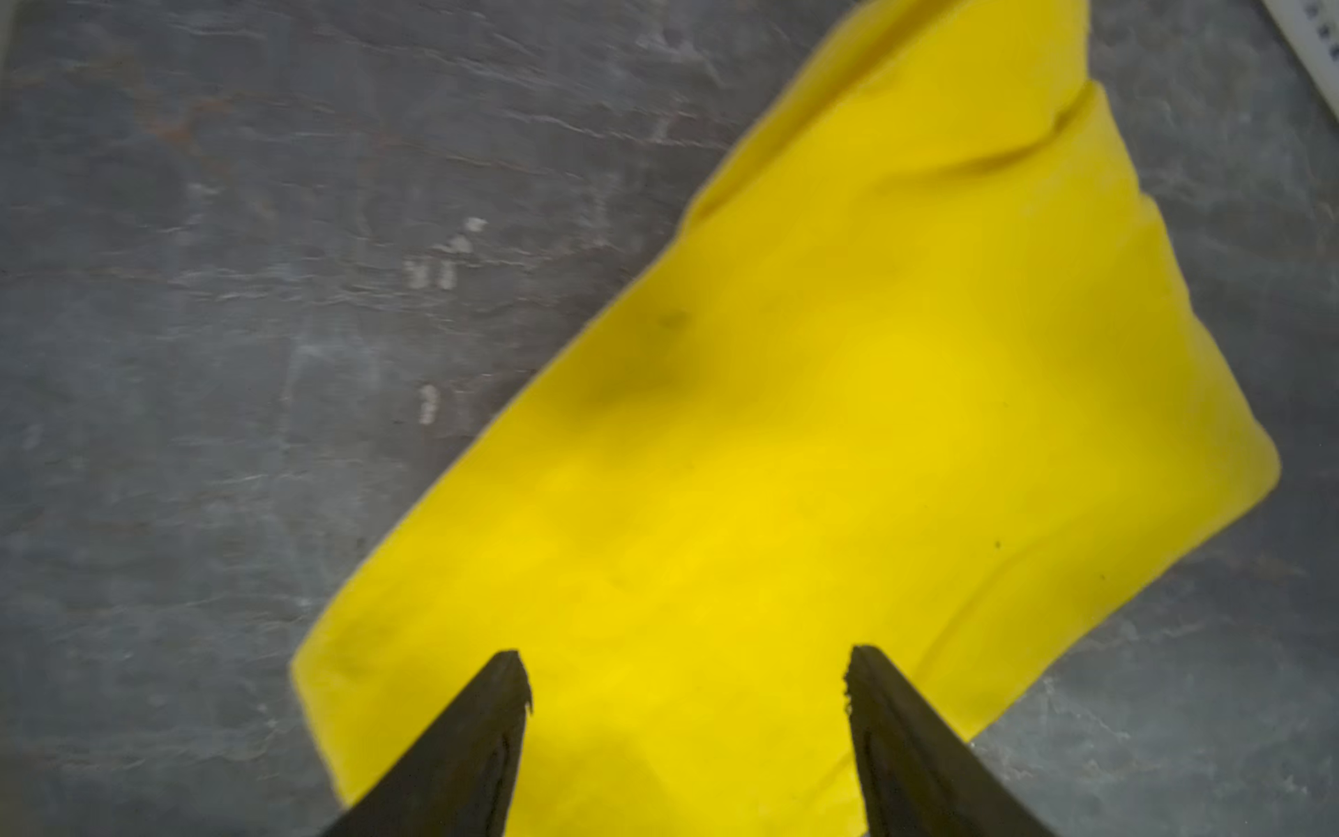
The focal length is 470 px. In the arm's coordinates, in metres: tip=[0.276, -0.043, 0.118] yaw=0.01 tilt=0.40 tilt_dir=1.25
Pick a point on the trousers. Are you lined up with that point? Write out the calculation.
Trousers: at (833, 434)
Spot straight below the gripper: (643, 537)
Gap right in the picture ≈ 0.071 m
Gap up in the picture ≈ 0.035 m
Picture right, in the arm's axes = (cos(yaw), sin(yaw)) = (cos(0.01), sin(0.01)) = (1.000, 0.010)
Picture up, in the arm's axes = (-sin(yaw), cos(yaw)) = (-0.010, 1.000)
Move = gap right × picture right + gap up × picture up = 0.071 × (1.000, 0.010) + 0.035 × (-0.010, 1.000) = (0.071, 0.036) m
Target = tip + move = (0.276, -0.043) + (0.071, 0.036) = (0.347, -0.007) m
Distance to move = √(0.071² + 0.036²) = 0.080 m
Lined up (within 0.02 m)? 0.080 ≥ 0.02, so no
